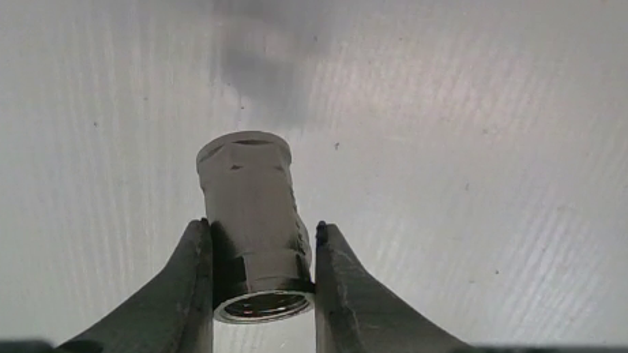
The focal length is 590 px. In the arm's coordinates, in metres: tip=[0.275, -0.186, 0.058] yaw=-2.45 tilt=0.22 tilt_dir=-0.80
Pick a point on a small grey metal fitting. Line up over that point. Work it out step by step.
Small grey metal fitting: at (263, 286)
Spot straight below the gripper: (271, 235)
Gap right in the picture: about 0.000 m
Gap up in the picture: about 0.008 m, ignoring height (the point only appears below the landing spot because of the viewpoint)
Picture right, in the arm's axes = (cos(yaw), sin(yaw)) = (cos(-2.45), sin(-2.45)) = (-0.770, -0.638)
Picture up, in the arm's axes = (-sin(yaw), cos(yaw)) = (0.638, -0.770)
Move = gap right * picture right + gap up * picture up = 0.000 * (-0.770, -0.638) + 0.008 * (0.638, -0.770) = (0.005, -0.006) m
Target = tip + move = (0.275, -0.186) + (0.005, -0.006) = (0.280, -0.192) m
Length of the move = sqrt(0.005^2 + (-0.006)^2) = 0.008 m
Lined up already (within 0.02 m)? 0.008 < 0.02, so yes
